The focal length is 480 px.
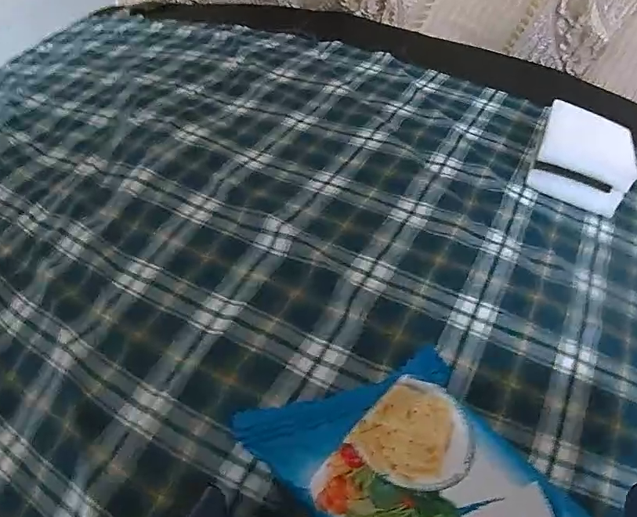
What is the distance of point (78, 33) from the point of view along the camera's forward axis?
0.367m

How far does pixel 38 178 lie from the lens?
216 mm

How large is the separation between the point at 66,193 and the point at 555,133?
22.2 centimetres

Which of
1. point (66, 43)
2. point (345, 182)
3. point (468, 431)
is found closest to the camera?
point (468, 431)

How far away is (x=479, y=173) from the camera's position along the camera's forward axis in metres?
0.210

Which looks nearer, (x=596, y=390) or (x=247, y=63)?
(x=596, y=390)

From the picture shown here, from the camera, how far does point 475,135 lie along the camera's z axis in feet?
0.773

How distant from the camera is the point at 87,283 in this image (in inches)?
6.59

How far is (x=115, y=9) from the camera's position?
0.401 meters

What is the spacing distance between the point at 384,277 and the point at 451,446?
0.247ft

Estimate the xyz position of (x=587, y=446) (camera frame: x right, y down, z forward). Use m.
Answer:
(0.080, 0.055, 0.121)

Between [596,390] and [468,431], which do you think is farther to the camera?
[596,390]

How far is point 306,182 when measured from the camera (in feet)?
0.670

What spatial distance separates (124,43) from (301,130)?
0.207 m

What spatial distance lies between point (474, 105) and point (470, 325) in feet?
0.521

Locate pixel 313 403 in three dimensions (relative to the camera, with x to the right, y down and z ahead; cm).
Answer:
(-0.2, 3.6, 11.8)

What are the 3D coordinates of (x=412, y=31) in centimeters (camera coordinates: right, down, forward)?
(6.1, -17.4, 33.5)

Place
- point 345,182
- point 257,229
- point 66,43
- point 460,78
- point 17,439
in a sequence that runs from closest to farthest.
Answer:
point 17,439
point 257,229
point 345,182
point 460,78
point 66,43

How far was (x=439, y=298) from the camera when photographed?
16.1 centimetres

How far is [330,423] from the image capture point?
4.34 inches

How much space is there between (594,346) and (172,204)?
172mm

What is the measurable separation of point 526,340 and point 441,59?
0.226 metres

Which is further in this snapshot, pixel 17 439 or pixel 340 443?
pixel 17 439
